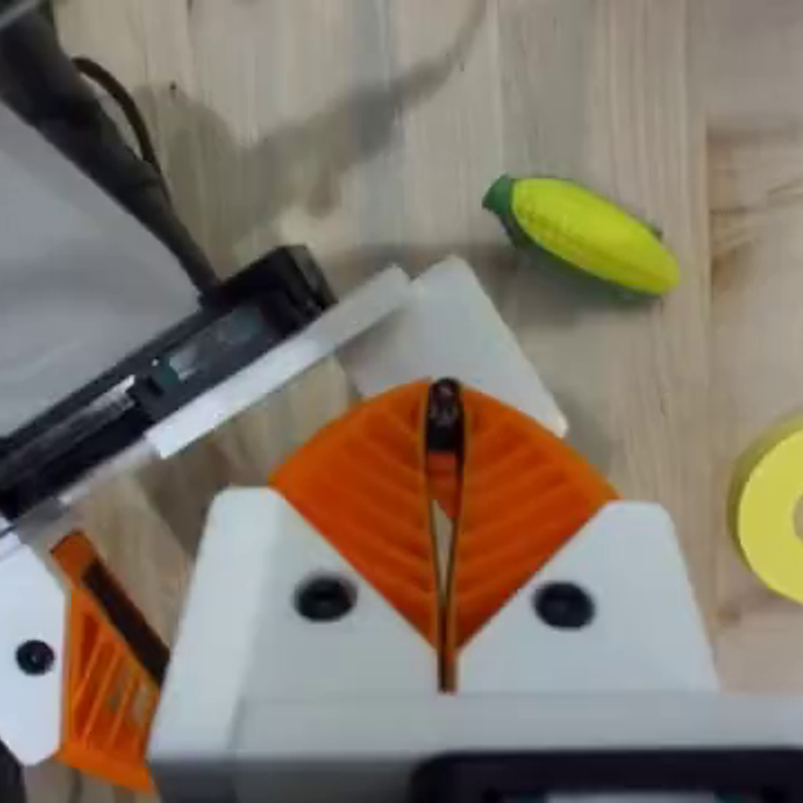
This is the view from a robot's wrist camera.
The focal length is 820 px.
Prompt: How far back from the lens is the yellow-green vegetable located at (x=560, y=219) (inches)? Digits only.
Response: 13.6

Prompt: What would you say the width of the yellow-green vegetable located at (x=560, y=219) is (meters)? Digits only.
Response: 0.031

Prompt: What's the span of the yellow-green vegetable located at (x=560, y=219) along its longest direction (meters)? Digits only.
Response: 0.089

